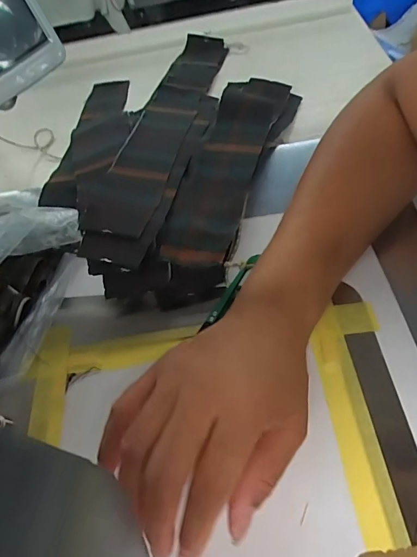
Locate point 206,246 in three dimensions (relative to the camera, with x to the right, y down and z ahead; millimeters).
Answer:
(-2, -26, 327)

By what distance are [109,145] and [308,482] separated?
37.4 centimetres

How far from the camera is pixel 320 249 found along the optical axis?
0.880ft

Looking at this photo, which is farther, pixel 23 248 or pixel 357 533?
pixel 23 248

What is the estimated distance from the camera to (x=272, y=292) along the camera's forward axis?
0.848ft

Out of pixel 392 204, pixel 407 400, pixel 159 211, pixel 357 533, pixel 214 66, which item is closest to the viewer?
pixel 357 533

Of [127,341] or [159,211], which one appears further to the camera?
[159,211]

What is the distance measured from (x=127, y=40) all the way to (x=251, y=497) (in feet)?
2.16

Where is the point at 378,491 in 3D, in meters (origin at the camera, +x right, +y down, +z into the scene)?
(0.098, 0.123, 0.232)

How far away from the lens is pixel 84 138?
48.0cm

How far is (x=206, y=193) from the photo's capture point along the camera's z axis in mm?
359

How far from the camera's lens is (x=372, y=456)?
0.795 ft

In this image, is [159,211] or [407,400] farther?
[159,211]

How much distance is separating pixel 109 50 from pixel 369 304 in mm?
571

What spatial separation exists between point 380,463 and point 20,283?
0.981 ft

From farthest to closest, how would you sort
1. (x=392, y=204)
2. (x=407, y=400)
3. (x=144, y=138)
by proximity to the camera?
(x=144, y=138) > (x=392, y=204) > (x=407, y=400)

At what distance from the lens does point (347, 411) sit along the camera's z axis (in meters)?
0.26

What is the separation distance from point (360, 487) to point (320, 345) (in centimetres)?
9.0

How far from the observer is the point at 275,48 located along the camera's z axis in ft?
1.84

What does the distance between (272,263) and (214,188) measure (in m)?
0.12

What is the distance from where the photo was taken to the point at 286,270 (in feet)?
0.86

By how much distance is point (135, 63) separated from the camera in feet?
1.98

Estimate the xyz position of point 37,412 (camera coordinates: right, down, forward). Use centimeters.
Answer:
(-12.1, 9.5, 28.3)
